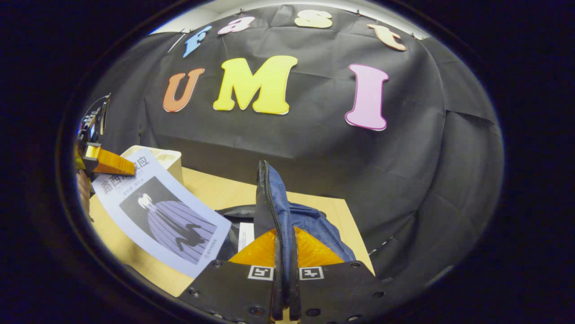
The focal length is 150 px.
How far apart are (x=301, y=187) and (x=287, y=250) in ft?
1.74

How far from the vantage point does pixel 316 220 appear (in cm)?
41.9

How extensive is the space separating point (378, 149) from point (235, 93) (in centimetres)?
62.7

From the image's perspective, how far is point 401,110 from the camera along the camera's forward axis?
14.96 inches

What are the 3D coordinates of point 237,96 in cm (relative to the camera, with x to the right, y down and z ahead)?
(-19.8, -37.7, 51.7)

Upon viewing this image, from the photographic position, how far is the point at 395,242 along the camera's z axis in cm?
55.7

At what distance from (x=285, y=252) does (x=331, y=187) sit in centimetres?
53.4

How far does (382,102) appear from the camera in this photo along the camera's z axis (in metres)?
0.39

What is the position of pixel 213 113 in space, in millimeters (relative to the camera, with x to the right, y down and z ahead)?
(-322, -320, 562)

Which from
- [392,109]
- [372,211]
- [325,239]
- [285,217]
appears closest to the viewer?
[285,217]

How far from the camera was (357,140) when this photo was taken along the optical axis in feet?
1.56

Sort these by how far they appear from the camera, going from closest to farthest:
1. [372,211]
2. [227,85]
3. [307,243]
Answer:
[307,243], [227,85], [372,211]

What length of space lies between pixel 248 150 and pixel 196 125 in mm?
324

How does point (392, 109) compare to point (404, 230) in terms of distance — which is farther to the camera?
point (404, 230)

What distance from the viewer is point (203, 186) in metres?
0.58

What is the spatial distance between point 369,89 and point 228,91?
0.57 metres

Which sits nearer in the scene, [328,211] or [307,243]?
[307,243]

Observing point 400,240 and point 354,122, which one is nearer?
point 354,122

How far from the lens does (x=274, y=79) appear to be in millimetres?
464

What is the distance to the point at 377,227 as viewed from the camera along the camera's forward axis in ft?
1.94

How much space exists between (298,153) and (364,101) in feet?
1.10

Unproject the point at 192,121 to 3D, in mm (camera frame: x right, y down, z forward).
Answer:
(-457, -302, 586)

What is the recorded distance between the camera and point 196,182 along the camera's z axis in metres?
0.59
